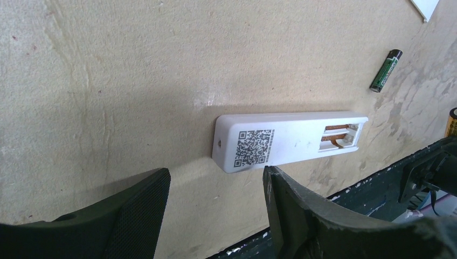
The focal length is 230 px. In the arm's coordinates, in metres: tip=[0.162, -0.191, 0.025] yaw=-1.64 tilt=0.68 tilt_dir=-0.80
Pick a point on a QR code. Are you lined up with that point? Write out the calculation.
QR code: pixel (254, 140)
Spot straight below the gripper: (214, 164)
Gap right in the picture ≈ 0.024 m
Gap up in the picture ≈ 0.017 m
Picture right, in the arm's axes = (cos(yaw), sin(yaw)) = (cos(-1.64), sin(-1.64)) = (-0.069, -0.998)
Picture up, in the arm's axes = (-sin(yaw), cos(yaw)) = (0.998, -0.069)
Move = gap right * picture right + gap up * picture up = 0.024 * (-0.069, -0.998) + 0.017 * (0.998, -0.069) = (0.015, -0.025) m
Target = tip + move = (0.162, -0.191) + (0.015, -0.025) = (0.177, -0.216) m
Distance to move = sqrt(0.015^2 + (-0.025)^2) = 0.029 m
Lined up (within 0.02 m)? 0.029 >= 0.02, so no
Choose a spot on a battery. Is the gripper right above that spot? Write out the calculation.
Battery: pixel (390, 61)
Spot straight below the gripper: (214, 164)
Gap right in the picture ≈ 0.192 m
Gap up in the picture ≈ 0.062 m
Picture right, in the arm's axes = (cos(yaw), sin(yaw)) = (cos(-1.64), sin(-1.64)) = (-0.069, -0.998)
Picture up, in the arm's axes = (-sin(yaw), cos(yaw)) = (0.998, -0.069)
Move = gap right * picture right + gap up * picture up = 0.192 * (-0.069, -0.998) + 0.062 * (0.998, -0.069) = (0.049, -0.196) m
Target = tip + move = (0.162, -0.191) + (0.049, -0.196) = (0.211, -0.387) m
Distance to move = sqrt(0.049^2 + (-0.196)^2) = 0.202 m
Lined up (within 0.02 m)? 0.202 >= 0.02, so no
